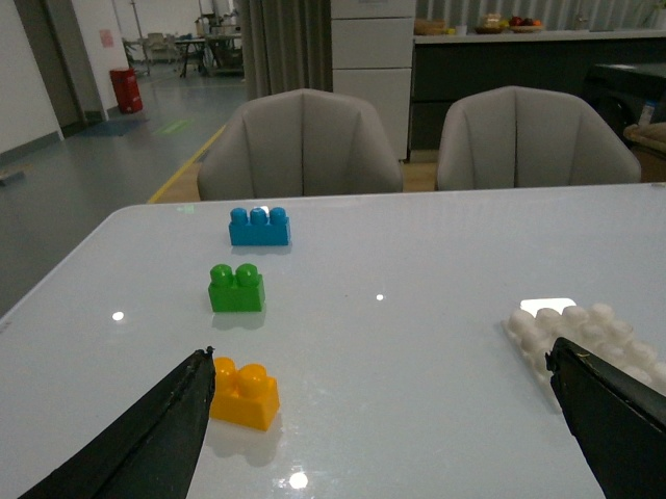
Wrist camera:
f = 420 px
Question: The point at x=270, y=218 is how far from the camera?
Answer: 67.4 cm

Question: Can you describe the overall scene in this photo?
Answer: A glossy white table holds a few toy building blocks on the left and a bumpy off-white object on the right, with dark gripper fingers reaching in from the bottom. Two padded chairs stand on the far side of the table. Behind them are a counter, cabinets and a large room with a grey floor.

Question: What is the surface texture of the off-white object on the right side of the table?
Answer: It is covered in rounded bumps arranged in rows.

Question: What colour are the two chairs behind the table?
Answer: Light grey or beige

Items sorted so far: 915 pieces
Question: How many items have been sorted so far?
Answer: 915 pieces

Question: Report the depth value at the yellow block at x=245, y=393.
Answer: 36.4 cm

